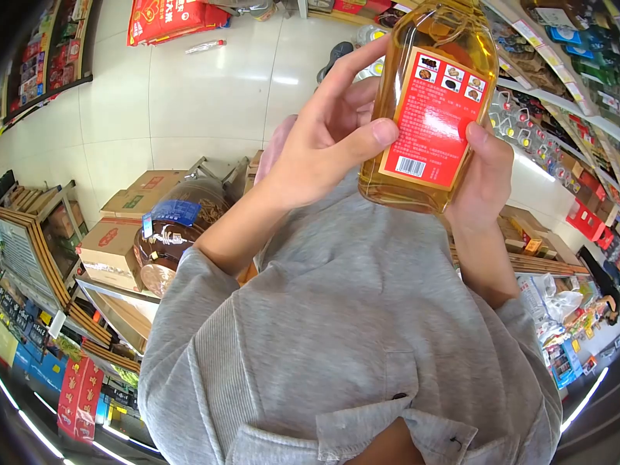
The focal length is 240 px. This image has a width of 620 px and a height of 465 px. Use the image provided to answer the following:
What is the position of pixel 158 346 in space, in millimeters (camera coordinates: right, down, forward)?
(-139, 100, 166)

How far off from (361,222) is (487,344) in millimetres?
211

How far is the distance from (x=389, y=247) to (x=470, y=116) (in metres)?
0.20

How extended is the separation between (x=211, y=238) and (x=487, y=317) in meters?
0.35

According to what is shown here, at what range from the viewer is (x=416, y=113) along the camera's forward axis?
12.8 cm

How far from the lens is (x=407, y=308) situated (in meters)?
0.24

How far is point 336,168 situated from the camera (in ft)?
0.55

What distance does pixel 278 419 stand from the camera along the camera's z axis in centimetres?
13.0

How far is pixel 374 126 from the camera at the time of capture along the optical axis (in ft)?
0.45

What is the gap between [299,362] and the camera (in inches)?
6.34

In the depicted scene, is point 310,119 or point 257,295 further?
point 257,295

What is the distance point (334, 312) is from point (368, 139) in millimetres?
144

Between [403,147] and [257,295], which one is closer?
[403,147]

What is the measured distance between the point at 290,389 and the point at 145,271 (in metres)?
0.85

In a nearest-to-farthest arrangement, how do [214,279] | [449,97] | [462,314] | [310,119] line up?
[449,97]
[310,119]
[462,314]
[214,279]

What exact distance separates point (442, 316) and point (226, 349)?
213mm

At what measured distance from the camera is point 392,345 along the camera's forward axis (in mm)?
189

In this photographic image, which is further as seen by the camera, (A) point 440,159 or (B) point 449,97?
(A) point 440,159

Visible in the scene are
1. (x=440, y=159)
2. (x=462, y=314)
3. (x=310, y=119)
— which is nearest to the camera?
(x=440, y=159)

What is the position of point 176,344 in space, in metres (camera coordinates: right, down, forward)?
(-0.120, 0.097, 0.171)

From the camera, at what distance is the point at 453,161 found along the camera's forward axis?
144 millimetres

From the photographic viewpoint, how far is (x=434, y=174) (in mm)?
153

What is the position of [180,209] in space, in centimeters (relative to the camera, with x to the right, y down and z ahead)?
(-48.1, -8.6, 79.1)
